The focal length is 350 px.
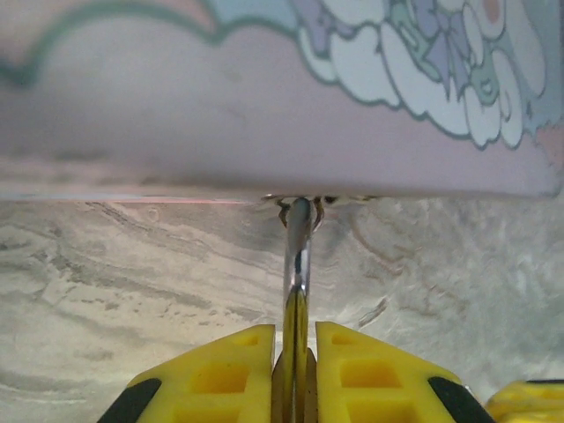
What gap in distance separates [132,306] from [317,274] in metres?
0.08

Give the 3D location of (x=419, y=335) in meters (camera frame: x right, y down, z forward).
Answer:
(0.080, 0.071, 0.198)

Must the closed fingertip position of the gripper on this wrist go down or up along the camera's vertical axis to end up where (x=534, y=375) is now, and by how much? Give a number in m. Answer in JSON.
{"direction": "down", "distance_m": 0.127}

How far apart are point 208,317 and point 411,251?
0.13 m

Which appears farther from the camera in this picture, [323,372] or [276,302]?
[276,302]

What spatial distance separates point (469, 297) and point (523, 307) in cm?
12.9

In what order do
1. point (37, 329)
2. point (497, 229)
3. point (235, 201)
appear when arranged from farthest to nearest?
point (497, 229)
point (235, 201)
point (37, 329)

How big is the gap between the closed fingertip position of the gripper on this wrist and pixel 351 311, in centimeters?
7.7

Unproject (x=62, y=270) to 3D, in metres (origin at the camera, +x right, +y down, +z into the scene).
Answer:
(-0.053, 0.014, 0.084)

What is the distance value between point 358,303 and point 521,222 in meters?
0.24

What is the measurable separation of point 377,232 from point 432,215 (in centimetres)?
4.9

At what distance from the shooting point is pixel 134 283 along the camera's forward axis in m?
0.10

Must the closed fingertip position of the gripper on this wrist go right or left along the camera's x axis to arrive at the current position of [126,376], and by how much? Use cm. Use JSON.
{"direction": "left", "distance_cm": 4.4}

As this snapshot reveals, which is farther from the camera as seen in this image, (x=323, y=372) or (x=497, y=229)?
(x=497, y=229)

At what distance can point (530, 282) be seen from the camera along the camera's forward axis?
334 mm

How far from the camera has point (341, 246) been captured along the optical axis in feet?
0.52

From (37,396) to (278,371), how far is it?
0.194 feet

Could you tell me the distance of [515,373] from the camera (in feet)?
0.99

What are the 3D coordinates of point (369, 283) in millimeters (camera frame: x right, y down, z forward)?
(45, 36, 173)

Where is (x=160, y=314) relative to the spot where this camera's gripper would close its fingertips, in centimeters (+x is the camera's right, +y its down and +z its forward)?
(-3.7, -0.5, 0.7)

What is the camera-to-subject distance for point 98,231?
0.293 ft

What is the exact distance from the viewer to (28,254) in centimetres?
7.9

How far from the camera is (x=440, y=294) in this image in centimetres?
21.4

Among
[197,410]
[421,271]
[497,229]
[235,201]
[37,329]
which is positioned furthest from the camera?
[497,229]

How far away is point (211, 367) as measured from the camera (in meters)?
0.07

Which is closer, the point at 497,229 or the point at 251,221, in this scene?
the point at 251,221

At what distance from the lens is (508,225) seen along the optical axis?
11.47 inches
